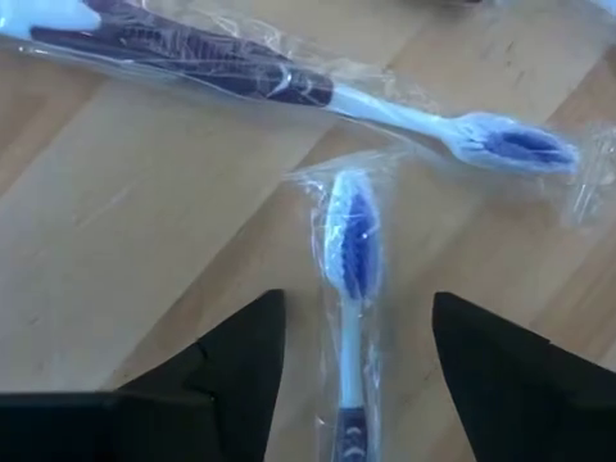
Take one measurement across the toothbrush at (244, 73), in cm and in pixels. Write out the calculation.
True size: about 1.2 cm
Endpoints: (239, 95), (254, 42)
Apparent size = sqrt((254 - 239)^2 + (95 - 42)^2) = 55 px
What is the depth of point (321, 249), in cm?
10.5
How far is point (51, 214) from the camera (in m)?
0.088
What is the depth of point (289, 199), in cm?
10.1
